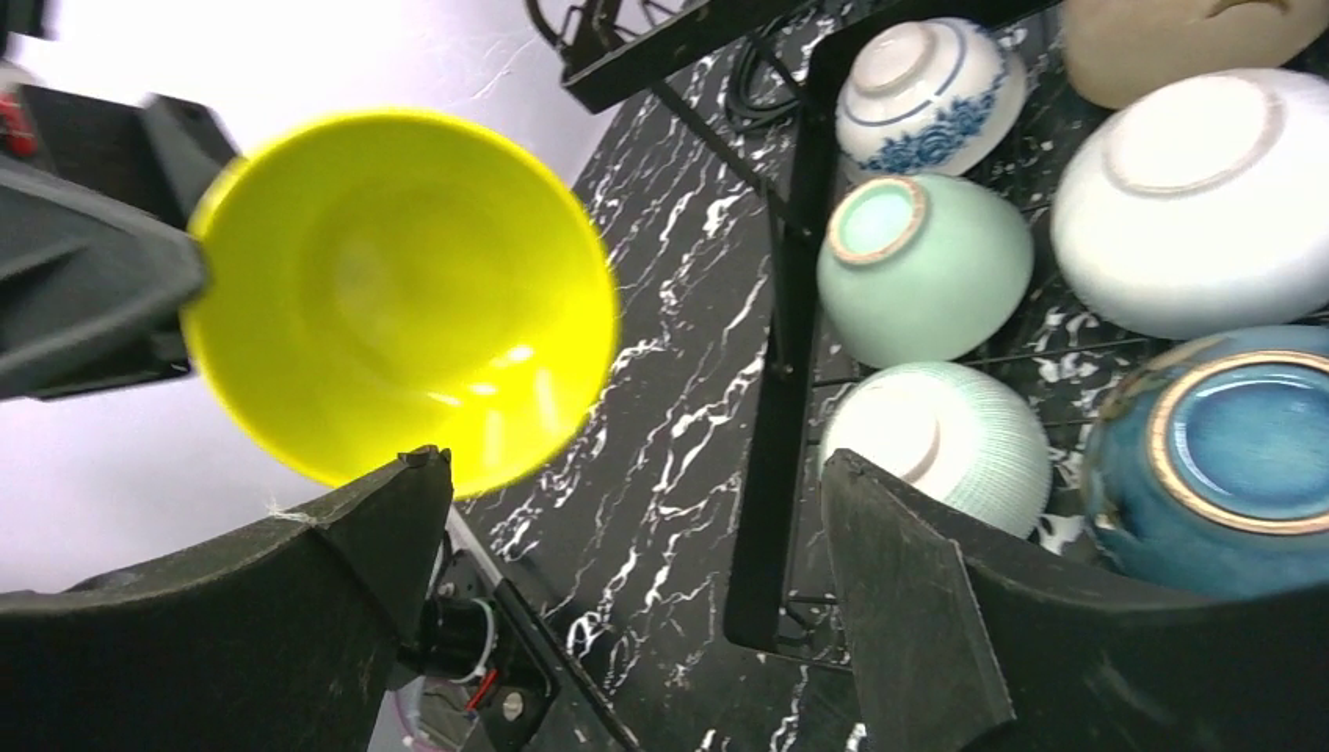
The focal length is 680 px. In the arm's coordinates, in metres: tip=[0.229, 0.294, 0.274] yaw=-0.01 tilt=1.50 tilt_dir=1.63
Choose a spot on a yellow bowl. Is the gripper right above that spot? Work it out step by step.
Yellow bowl: at (403, 317)
Where the gripper would land: (1017, 654)
Gap right in the picture ≈ -0.085 m
Gap up in the picture ≈ 0.075 m
Picture right, in the arm's axes = (cos(yaw), sin(yaw)) = (cos(-0.01), sin(-0.01)) = (1.000, -0.010)
Picture up, in the arm's axes = (-sin(yaw), cos(yaw)) = (0.010, 1.000)
Move = gap right · picture right + gap up · picture up = -0.085 · (1.000, -0.010) + 0.075 · (0.010, 1.000) = (-0.084, 0.076) m
Target = tip + move = (0.229, 0.294) + (-0.084, 0.076) = (0.145, 0.370) m
Length of the move = √((-0.084)² + 0.076²) = 0.113 m
Lined up (within 0.02 m)? 0.113 ≥ 0.02, so no
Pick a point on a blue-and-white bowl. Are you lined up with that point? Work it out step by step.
Blue-and-white bowl: at (930, 105)
Where the gripper would land: (1017, 654)
Gap right in the picture ≈ 0.058 m (as if seen from straight overhead; perspective puts the point's pixel left of the landing spot)
Gap up in the picture ≈ 0.278 m
Picture right, in the arm's axes = (cos(yaw), sin(yaw)) = (cos(-0.01), sin(-0.01)) = (1.000, -0.010)
Picture up, in the arm's axes = (-sin(yaw), cos(yaw)) = (0.010, 1.000)
Move = gap right · picture right + gap up · picture up = 0.058 · (1.000, -0.010) + 0.278 · (0.010, 1.000) = (0.061, 0.277) m
Target = tip + move = (0.229, 0.294) + (0.061, 0.277) = (0.290, 0.571) m
Length of the move = √(0.061² + 0.277²) = 0.284 m
Lined up (within 0.02 m)? 0.284 ≥ 0.02, so no
